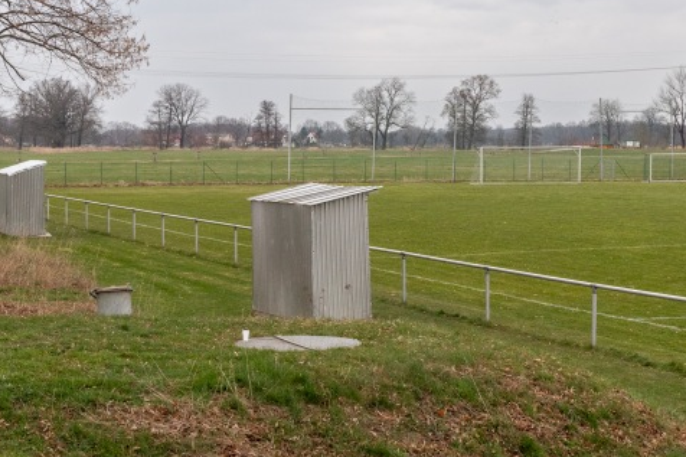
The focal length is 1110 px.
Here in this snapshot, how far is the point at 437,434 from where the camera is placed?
8.30 m

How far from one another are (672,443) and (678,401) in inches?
108

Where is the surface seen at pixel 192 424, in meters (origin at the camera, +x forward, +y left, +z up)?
(7.71, 1.04, -1.36)

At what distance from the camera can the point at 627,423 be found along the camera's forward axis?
9074mm

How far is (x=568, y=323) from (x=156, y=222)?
2145 cm

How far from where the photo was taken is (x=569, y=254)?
27076 mm

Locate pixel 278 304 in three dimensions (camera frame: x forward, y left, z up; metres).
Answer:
(15.58, 0.90, -1.07)

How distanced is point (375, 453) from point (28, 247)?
1709 cm

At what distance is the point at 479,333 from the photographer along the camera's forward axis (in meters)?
15.3

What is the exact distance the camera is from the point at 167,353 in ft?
31.7

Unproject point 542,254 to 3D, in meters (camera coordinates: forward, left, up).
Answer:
(27.04, -4.87, -0.63)

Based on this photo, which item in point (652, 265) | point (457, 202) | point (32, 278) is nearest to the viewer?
point (32, 278)

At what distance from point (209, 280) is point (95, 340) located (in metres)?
11.3

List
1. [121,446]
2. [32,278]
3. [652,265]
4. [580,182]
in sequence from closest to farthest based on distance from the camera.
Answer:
[121,446] → [32,278] → [652,265] → [580,182]

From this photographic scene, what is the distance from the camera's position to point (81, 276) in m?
19.6

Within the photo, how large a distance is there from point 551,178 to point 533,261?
52.4 metres

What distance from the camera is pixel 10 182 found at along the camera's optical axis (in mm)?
29573

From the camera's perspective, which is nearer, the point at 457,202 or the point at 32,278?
the point at 32,278

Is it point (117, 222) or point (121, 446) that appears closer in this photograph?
point (121, 446)

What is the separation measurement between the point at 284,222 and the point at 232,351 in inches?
229

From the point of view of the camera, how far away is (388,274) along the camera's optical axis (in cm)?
2295

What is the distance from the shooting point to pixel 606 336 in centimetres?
1586

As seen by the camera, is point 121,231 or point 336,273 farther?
point 121,231
